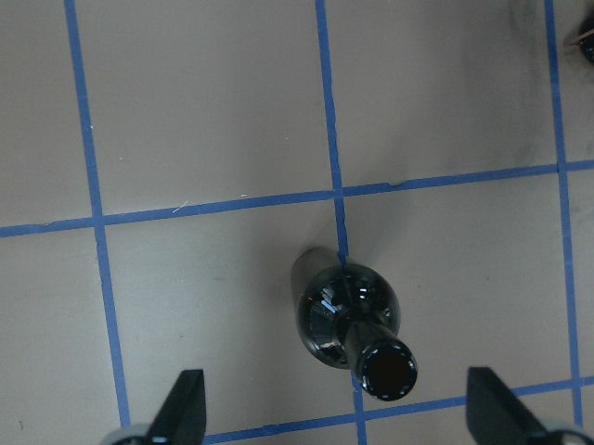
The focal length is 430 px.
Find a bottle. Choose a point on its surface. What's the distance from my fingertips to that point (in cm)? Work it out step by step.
Where the fingertips would meet: at (332, 377), depth ≈ 16.0 cm
Bottle: at (347, 310), depth ≈ 27.1 cm
Forward = object depth - fingertip depth = 27.1 - 16.0 = 11.1 cm
Right of the fingertips ≈ 1.7 cm
Down from the fingertips ≈ -0.2 cm
Distance = √(forward² + right² + down²) = √(11.1² + 1.7² + (-0.2)²) = 11.2 cm
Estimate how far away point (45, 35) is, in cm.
41.5
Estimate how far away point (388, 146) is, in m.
0.447
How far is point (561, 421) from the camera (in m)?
0.479
